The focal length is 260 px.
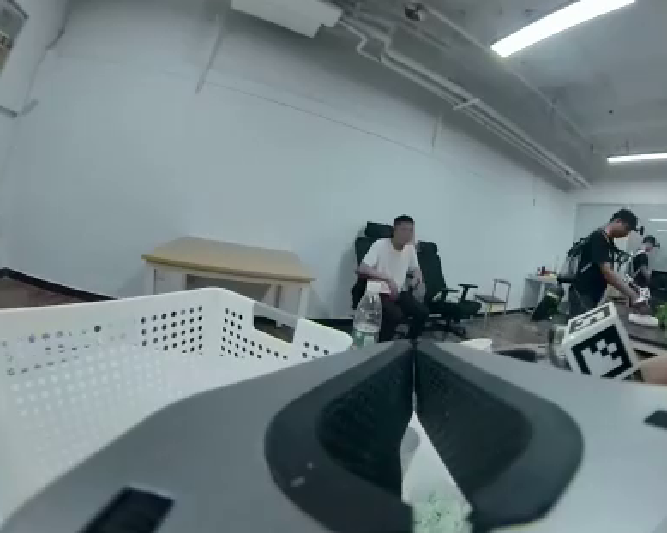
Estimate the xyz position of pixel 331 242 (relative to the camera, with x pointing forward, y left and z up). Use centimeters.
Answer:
(270.5, 2.2, 24.5)

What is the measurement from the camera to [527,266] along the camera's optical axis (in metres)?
3.766

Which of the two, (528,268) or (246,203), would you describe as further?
(528,268)

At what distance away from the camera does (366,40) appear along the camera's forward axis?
5.976 ft

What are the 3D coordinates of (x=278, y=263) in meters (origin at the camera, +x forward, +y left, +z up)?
(1.966, 0.404, 0.021)

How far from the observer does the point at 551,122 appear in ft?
9.474

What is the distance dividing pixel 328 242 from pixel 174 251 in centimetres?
144.7

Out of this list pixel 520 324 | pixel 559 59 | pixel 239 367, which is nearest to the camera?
pixel 239 367

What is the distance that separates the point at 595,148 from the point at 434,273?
12.761 feet

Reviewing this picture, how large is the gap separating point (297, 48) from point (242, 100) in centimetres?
79.7

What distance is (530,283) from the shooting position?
12.760 feet

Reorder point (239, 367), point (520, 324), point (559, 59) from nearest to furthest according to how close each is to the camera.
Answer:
1. point (239, 367)
2. point (559, 59)
3. point (520, 324)

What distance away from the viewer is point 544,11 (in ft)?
3.937

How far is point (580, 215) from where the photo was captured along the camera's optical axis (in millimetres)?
3566

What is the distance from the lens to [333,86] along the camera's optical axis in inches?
91.68

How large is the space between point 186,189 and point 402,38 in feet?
8.868

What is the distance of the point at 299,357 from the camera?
36.9 cm

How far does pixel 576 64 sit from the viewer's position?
1.599 m

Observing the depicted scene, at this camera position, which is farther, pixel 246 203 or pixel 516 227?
pixel 516 227

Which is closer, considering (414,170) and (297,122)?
(297,122)

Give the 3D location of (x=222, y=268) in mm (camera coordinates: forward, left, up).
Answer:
(1520, 641, -21)

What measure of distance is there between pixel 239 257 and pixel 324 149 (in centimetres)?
137.4

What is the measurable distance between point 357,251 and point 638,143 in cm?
541.3
